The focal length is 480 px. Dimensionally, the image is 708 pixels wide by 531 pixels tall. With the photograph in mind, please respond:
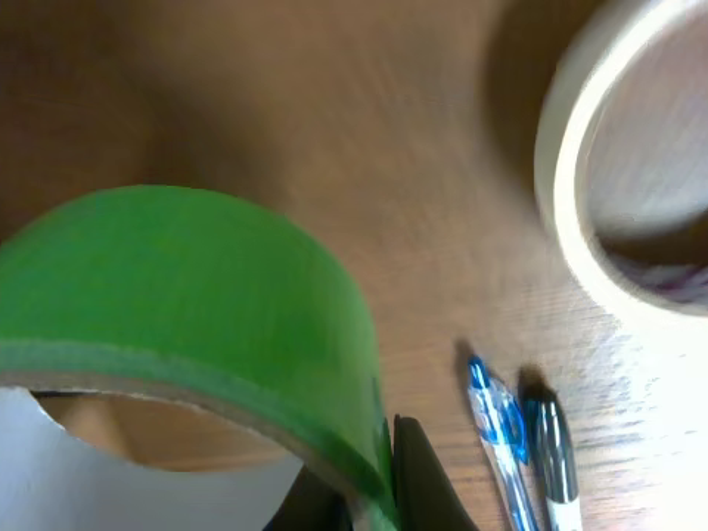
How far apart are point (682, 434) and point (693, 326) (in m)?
0.074

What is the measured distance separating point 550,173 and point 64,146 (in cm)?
13.9

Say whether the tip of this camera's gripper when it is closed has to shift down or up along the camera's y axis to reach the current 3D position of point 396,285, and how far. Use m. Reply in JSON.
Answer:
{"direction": "up", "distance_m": 0.028}

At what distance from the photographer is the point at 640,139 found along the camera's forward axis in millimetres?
125

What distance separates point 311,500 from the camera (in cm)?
6.2

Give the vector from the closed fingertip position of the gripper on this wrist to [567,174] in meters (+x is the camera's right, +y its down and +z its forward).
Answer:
(0.045, -0.055, 0.012)

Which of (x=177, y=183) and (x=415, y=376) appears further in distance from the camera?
(x=415, y=376)

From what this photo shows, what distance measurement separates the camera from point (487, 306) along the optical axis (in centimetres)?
15.4

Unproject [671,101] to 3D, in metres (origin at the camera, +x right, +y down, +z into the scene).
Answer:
(0.082, -0.043, 0.119)

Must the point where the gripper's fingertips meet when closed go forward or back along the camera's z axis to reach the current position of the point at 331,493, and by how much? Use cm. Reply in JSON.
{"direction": "back", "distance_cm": 3.1}

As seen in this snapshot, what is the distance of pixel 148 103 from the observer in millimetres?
137

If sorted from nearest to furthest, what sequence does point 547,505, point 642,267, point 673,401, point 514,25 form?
point 514,25 < point 642,267 < point 673,401 < point 547,505

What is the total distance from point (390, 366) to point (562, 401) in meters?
0.063

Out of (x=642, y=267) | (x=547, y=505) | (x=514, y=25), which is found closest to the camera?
(x=514, y=25)

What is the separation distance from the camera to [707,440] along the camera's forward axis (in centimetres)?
16.7

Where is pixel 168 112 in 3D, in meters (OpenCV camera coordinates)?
(-0.052, -0.043, 0.137)

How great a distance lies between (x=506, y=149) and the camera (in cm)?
13.0

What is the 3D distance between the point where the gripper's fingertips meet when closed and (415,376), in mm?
77

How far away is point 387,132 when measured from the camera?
132 mm

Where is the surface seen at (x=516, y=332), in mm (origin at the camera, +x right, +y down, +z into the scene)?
(54, 22, 157)

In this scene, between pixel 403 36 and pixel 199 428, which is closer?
pixel 403 36

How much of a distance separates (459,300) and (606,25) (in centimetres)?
8.5

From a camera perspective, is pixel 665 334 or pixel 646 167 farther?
pixel 665 334

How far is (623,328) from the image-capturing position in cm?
15.1

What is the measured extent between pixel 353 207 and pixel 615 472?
0.146 meters

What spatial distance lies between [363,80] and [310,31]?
0.71 inches

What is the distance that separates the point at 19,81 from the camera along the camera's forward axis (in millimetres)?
138
